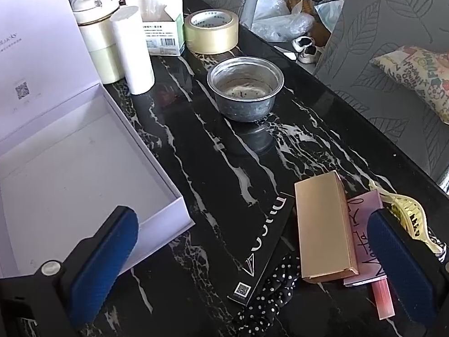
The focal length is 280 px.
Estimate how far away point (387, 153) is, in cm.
34.4
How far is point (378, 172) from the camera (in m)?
0.32
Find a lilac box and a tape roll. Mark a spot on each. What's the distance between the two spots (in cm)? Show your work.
Lilac box: at (60, 155), depth ~ 31.8 cm
Tape roll: at (211, 30), depth ~ 46.1 cm
Gap in the image plane ~ 28.4 cm
Depth gap = 46.1 - 31.8 = 14.3 cm
Straight-line distance = sqrt(gap in the image plane**2 + depth gap**2) = sqrt(28.4**2 + 14.3**2) = 31.8 cm
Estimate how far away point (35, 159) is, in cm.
30.9
